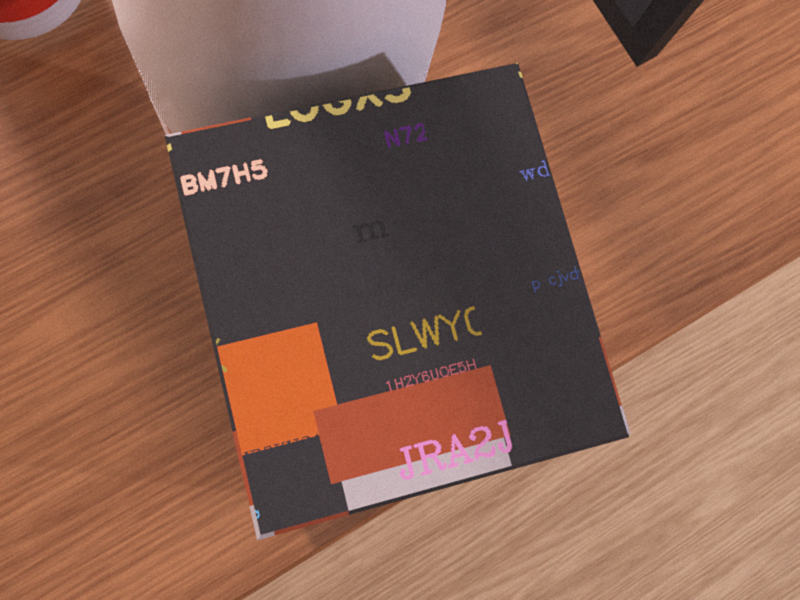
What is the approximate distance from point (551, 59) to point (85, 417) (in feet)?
0.86

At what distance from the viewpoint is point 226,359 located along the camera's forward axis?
15.8 centimetres

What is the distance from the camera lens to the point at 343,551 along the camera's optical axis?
1178 millimetres

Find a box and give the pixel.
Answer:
(391, 296)

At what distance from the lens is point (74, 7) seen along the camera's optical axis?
1.259 ft

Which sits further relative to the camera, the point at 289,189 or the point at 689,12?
the point at 689,12

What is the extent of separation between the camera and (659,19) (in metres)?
0.25

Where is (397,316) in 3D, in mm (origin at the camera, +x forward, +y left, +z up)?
(162, 0, -3)

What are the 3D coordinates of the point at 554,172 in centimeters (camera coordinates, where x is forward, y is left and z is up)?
(39.4, -7.1, 5.8)

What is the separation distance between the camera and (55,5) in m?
0.37

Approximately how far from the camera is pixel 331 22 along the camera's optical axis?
6.62 inches

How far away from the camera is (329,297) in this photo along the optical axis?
0.16 metres

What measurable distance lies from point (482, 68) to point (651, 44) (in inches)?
5.76

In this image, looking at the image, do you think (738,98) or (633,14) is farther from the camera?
(738,98)

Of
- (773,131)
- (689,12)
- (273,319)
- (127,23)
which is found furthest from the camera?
(773,131)

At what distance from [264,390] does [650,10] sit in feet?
0.56

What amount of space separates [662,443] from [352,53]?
1172mm

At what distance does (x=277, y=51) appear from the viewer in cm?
17.1
